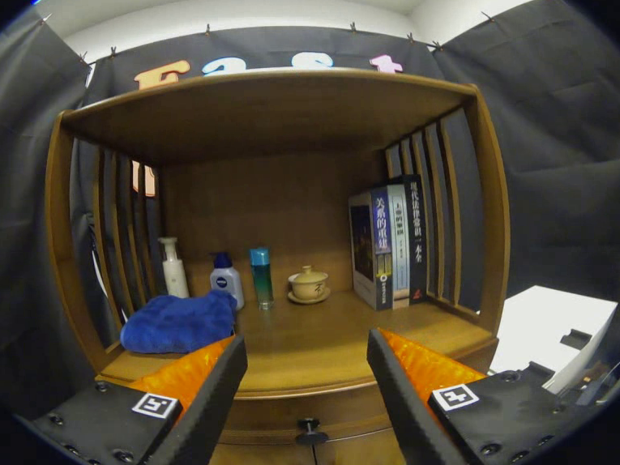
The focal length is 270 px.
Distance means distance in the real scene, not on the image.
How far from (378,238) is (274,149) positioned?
29.4 cm

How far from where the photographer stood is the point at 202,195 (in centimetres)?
54.9

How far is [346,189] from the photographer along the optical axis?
59.6 centimetres

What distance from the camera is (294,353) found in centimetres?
32.6

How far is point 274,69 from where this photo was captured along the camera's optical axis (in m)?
0.227

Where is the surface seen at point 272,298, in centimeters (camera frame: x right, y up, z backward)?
(-7.6, -15.5, -52.6)

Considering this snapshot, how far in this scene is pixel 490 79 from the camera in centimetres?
90.6

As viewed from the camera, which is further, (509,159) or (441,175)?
(509,159)

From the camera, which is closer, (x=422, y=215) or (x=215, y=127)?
(x=215, y=127)

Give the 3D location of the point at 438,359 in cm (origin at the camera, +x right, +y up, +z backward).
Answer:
(6.1, -6.9, -10.1)

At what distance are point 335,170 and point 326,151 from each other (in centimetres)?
5.4

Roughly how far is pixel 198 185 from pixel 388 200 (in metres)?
0.400

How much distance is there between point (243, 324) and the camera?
43.2 centimetres

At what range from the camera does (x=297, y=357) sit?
31.3 centimetres

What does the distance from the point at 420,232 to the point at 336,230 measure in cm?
20.5

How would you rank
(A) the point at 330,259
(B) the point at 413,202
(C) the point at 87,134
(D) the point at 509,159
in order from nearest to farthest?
(C) the point at 87,134, (B) the point at 413,202, (A) the point at 330,259, (D) the point at 509,159

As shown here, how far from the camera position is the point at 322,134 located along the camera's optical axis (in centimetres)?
45.2

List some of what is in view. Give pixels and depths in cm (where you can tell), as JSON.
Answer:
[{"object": "drawer", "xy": [297, 415], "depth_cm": 24.0}, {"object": "cabinet", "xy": [481, 196]}, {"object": "folded blue towel", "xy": [181, 325], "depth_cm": 30.7}, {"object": "blue cap", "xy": [223, 261], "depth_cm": 49.7}, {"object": "saucer", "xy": [310, 300], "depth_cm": 51.8}, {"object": "worktop", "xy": [327, 340], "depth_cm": 35.9}]
